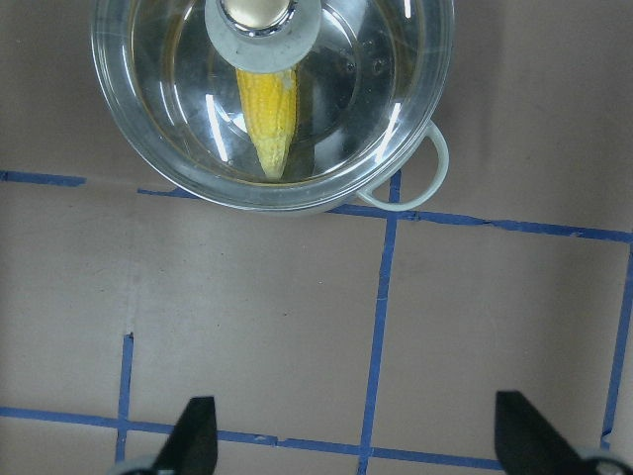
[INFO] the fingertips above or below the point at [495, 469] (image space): Above
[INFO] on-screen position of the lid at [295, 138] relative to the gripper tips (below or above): Above
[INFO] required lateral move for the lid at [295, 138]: Left
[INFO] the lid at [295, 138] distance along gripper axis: 0.25m
